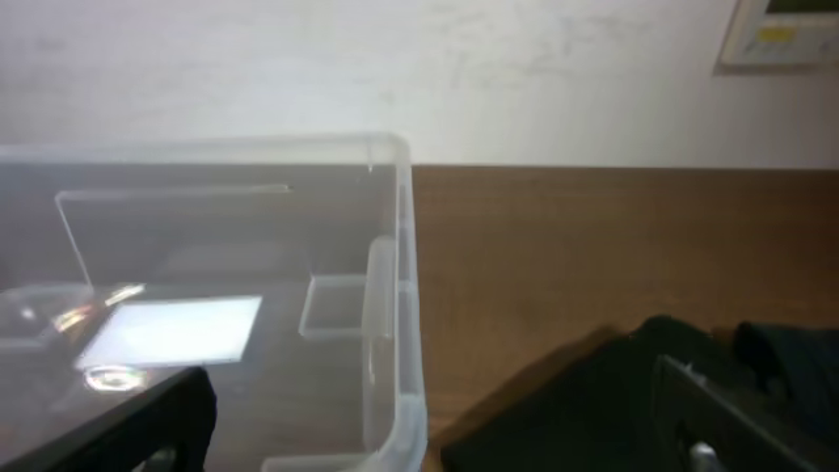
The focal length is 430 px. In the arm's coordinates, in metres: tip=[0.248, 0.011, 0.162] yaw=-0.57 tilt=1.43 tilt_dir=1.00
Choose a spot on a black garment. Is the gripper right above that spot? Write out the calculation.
Black garment: at (616, 392)
Spot straight below the gripper: below the picture
Gap right in the picture ≈ 0.138 m
Gap up in the picture ≈ 0.131 m
Picture right, in the arm's axes = (cos(yaw), sin(yaw)) = (cos(-0.57), sin(-0.57)) = (0.842, -0.540)
Picture up, in the arm's axes = (-sin(yaw), cos(yaw)) = (0.540, 0.842)
Move = gap right · picture right + gap up · picture up = 0.138 · (0.842, -0.540) + 0.131 · (0.540, 0.842) = (0.187, 0.036) m
Target = tip + move = (0.248, 0.011) + (0.187, 0.036) = (0.435, 0.047) m
Length of the move = √(0.187² + 0.036²) = 0.190 m
Lined up (within 0.02 m)? 0.190 ≥ 0.02, so no
